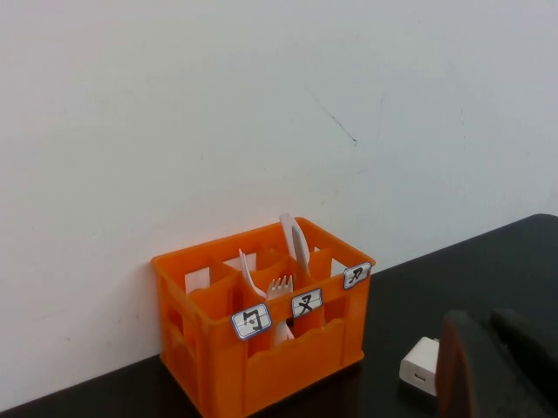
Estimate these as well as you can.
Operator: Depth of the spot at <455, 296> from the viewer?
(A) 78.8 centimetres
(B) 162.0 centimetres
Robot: A
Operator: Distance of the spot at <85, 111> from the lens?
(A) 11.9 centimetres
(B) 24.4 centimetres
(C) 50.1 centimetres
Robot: C
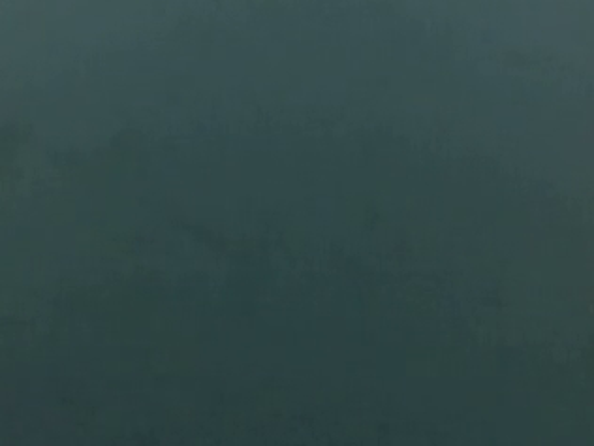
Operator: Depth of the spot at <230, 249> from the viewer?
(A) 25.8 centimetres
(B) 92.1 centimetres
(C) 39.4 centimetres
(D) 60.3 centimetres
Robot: C
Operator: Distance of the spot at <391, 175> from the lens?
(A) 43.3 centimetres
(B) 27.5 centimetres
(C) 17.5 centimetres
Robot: A
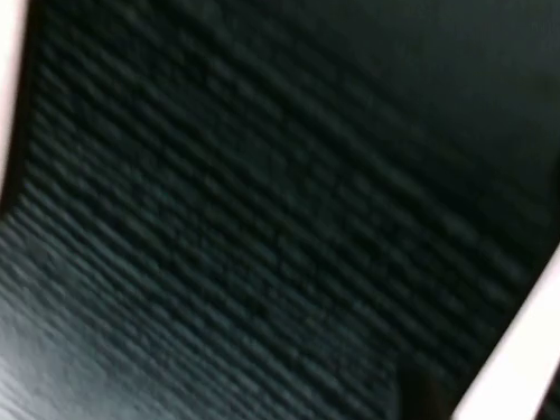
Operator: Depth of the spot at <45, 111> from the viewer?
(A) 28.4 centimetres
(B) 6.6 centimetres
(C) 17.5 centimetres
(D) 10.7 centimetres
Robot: C
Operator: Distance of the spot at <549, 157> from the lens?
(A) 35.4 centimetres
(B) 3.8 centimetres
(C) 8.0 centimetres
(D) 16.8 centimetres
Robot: D
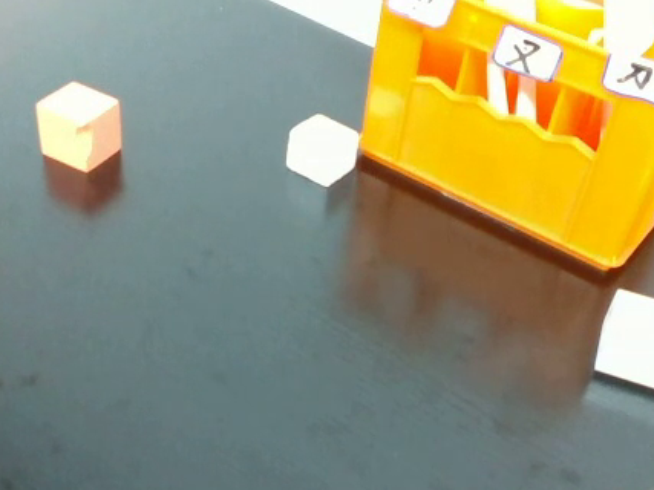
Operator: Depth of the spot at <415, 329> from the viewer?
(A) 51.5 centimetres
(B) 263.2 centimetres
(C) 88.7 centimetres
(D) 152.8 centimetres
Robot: A
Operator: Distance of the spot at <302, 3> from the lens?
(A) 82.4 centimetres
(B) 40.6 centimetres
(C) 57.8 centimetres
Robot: A
